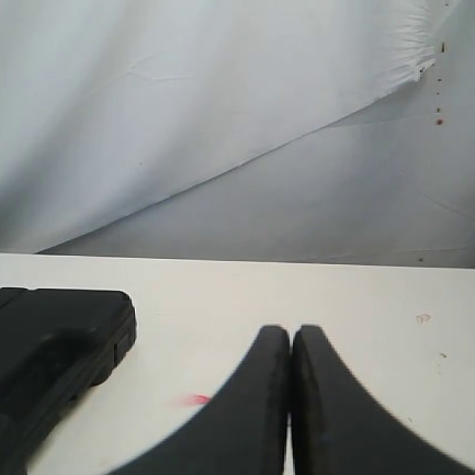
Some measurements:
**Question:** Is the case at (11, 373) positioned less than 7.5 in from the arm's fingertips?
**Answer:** Nope

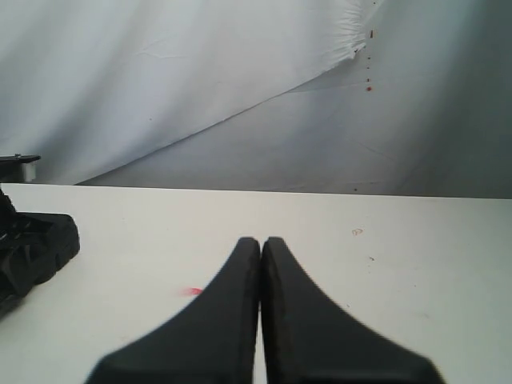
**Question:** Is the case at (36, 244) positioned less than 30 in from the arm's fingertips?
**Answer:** Yep

